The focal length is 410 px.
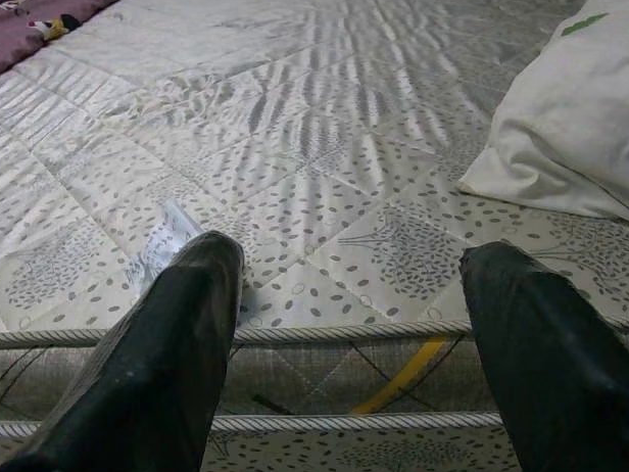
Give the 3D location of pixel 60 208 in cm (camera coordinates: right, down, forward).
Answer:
(-25.9, -2.8, 42.9)

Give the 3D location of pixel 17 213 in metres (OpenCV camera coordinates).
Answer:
(-0.305, -0.024, 0.432)

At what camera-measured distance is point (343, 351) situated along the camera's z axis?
0.924 feet

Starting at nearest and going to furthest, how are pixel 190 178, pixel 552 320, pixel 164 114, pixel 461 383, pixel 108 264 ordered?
1. pixel 552 320
2. pixel 461 383
3. pixel 108 264
4. pixel 190 178
5. pixel 164 114

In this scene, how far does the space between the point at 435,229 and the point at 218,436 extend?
0.239m

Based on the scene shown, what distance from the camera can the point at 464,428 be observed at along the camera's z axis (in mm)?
298

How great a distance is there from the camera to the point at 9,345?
1.009 feet

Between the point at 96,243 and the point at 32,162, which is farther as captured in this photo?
the point at 32,162

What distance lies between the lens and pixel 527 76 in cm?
36.5

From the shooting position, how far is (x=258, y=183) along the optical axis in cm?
42.7

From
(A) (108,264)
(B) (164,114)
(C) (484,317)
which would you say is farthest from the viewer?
(B) (164,114)

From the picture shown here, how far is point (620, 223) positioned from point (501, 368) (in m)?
0.334

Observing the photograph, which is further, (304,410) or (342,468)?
(342,468)

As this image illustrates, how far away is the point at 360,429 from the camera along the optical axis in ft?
0.979

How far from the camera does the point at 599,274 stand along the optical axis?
0.301 meters

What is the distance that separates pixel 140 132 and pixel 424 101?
370 mm

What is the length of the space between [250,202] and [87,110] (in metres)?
0.381

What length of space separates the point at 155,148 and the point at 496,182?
0.383 meters

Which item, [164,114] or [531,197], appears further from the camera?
[164,114]

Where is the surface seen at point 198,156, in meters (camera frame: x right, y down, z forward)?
(-0.133, -0.090, 0.479)

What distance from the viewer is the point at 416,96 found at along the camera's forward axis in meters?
0.552

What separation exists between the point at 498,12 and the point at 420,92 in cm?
40.8

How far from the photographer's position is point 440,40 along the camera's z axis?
71.4 centimetres
